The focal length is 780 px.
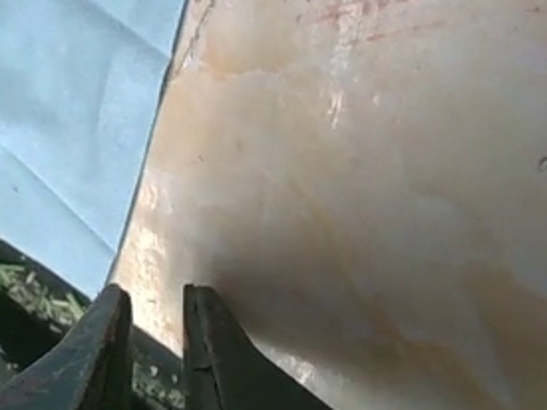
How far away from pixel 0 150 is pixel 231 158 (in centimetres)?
7.5

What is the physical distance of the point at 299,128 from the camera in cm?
12.2

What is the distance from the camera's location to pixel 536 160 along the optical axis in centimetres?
10.1

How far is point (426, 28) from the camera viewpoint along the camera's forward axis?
103 mm

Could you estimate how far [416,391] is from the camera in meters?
0.126

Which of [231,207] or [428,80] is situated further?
[231,207]

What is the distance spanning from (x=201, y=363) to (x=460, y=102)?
48 mm

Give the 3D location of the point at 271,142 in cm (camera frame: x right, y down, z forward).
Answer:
(-0.1, -1.0, 12.7)

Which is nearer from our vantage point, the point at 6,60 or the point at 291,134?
the point at 291,134

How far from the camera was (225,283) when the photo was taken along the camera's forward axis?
0.146 metres

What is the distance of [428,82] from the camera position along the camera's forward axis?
0.348 feet

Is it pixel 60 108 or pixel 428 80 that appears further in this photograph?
pixel 60 108

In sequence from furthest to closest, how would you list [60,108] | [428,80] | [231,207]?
[60,108]
[231,207]
[428,80]

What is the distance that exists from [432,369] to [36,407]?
0.206 feet

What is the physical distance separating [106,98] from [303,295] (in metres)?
0.054

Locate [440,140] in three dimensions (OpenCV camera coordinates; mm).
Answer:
(22, -9, 108)

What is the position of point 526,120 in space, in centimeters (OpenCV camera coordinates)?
(3.1, -1.0, 10.0)

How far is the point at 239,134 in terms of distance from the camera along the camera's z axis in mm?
130

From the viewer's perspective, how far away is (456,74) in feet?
0.338

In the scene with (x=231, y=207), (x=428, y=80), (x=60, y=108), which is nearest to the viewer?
(x=428, y=80)

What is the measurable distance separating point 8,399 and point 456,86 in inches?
2.67

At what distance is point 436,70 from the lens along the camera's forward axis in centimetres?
10.5

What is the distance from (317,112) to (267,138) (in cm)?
1.1
